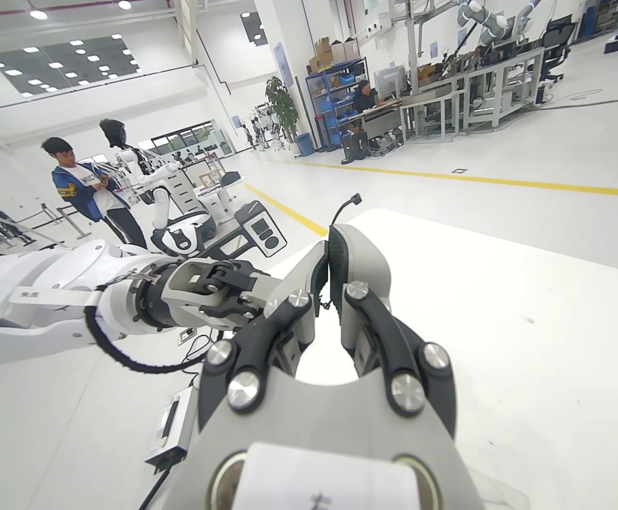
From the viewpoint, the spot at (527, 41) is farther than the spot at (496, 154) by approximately 0.45 meters.
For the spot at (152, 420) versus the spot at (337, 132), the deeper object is the spot at (337, 132).
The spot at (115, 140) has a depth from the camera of 2.05 meters.
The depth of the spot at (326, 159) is 4.36 meters.
